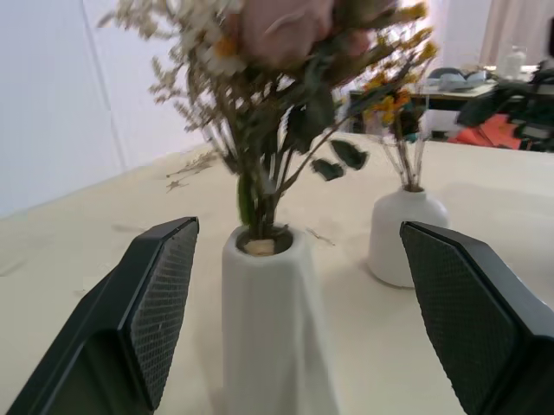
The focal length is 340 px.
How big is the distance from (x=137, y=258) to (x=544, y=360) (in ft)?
0.253

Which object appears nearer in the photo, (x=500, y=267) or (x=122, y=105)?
(x=500, y=267)

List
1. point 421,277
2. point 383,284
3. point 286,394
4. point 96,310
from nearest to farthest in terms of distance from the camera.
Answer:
point 96,310 < point 421,277 < point 286,394 < point 383,284

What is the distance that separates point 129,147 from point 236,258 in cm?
62.3

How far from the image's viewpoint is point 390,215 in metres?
0.301

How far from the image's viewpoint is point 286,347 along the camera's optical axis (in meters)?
0.166

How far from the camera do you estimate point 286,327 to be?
0.163 meters

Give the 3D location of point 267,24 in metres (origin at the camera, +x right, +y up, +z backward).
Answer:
(-0.003, 0.066, -0.122)

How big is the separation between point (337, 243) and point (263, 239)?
23.4 cm

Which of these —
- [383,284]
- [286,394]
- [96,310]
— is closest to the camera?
[96,310]

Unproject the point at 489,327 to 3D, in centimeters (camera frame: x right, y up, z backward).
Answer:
(4.0, -2.2, -6.4)

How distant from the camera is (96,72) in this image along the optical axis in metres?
0.610

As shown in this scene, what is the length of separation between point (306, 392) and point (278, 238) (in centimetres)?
8.2

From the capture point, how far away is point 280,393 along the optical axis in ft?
0.567

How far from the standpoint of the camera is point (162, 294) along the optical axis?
0.072 meters

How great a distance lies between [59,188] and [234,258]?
58.7 cm

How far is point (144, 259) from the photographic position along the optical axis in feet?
0.233

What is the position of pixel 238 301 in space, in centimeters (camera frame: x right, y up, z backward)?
(-1.9, -4.5, -16.5)

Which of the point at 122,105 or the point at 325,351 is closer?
the point at 325,351

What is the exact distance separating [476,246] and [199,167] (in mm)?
643

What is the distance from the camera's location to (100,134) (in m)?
0.644

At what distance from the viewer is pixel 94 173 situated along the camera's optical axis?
0.655 m

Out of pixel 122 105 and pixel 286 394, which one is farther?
pixel 122 105
